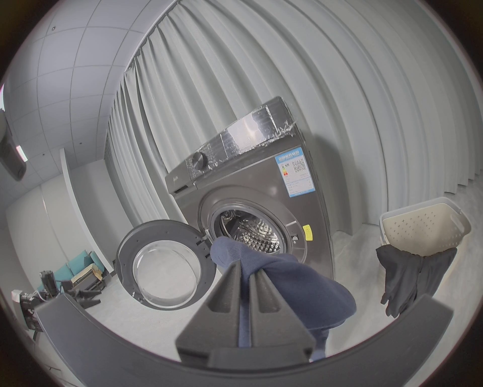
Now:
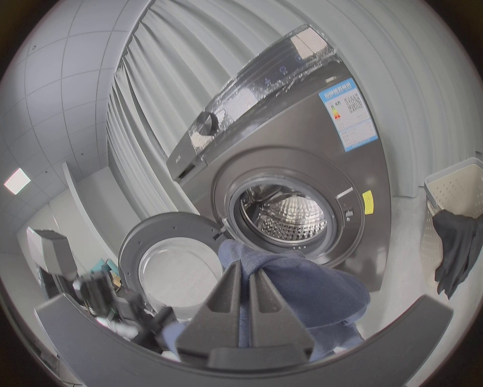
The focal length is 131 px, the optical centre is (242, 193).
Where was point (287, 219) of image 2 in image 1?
[261, 234]
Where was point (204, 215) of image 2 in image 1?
[191, 224]
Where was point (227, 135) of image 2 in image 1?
[213, 172]
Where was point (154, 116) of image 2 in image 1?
[157, 125]
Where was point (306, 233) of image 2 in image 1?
[272, 247]
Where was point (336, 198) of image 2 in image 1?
[285, 226]
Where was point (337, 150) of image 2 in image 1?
[284, 195]
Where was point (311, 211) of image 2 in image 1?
hidden
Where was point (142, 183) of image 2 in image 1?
[136, 183]
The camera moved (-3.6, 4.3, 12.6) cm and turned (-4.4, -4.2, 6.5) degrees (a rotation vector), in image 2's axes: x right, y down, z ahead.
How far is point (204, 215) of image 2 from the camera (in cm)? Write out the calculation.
In image 1: (191, 224)
Lens distortion: small
Without the rotation = (191, 224) rotated by (4.4, 4.2, -6.5) degrees = (206, 218)
Parallax in y = 218 - 215 = 3 px, too small to triangulate
Estimated depth ~ 51.0 cm
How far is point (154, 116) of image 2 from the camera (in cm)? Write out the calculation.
In image 1: (157, 125)
Lens distortion: too large to triangulate
Estimated depth ~ 101.4 cm
